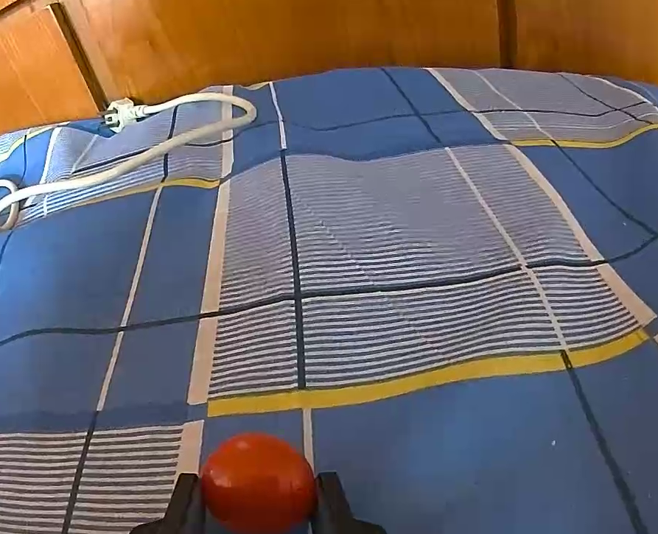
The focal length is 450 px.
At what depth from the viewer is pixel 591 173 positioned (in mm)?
231

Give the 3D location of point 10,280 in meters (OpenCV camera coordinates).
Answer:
(-0.178, -0.001, 0.213)

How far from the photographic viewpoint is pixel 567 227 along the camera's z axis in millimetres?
196

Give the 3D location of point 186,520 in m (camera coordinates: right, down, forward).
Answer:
(-0.030, 0.055, 0.084)

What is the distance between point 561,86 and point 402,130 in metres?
0.183

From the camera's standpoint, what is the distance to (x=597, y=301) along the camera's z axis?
16.0 centimetres

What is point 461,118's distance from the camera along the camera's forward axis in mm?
287

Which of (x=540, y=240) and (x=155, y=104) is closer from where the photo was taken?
(x=540, y=240)

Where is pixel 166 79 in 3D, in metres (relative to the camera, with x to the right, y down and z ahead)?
(-0.139, -0.181, 0.377)

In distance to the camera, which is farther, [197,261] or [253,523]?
[197,261]

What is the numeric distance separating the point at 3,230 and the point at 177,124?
0.477 ft

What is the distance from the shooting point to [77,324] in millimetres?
183

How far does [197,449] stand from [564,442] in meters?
0.117

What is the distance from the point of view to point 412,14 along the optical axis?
0.365 meters

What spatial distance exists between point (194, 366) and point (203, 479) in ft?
0.201

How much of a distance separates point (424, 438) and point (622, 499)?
2.57 inches

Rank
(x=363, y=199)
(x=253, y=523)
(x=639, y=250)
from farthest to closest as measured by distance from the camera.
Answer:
1. (x=363, y=199)
2. (x=639, y=250)
3. (x=253, y=523)

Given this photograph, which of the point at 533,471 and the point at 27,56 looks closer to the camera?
the point at 533,471

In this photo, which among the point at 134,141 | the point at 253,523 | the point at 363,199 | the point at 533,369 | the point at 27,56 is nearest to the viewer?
the point at 253,523

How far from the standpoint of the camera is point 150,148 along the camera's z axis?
0.963 feet

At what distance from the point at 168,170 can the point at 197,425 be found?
18.6 centimetres

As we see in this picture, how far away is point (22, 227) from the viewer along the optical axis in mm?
239

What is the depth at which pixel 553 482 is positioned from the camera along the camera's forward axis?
0.109 m
